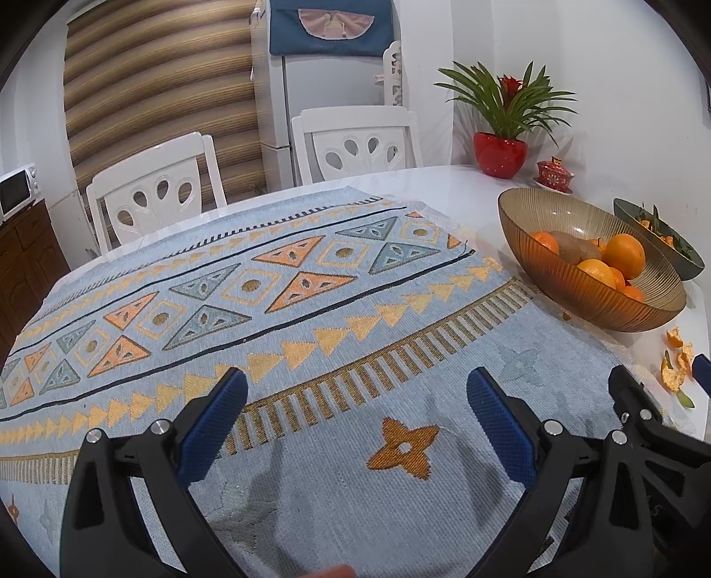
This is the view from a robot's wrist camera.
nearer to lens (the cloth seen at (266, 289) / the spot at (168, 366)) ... spot at (168, 366)
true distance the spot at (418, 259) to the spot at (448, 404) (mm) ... 161
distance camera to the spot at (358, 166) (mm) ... 674
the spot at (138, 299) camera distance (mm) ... 238
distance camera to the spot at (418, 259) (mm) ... 276
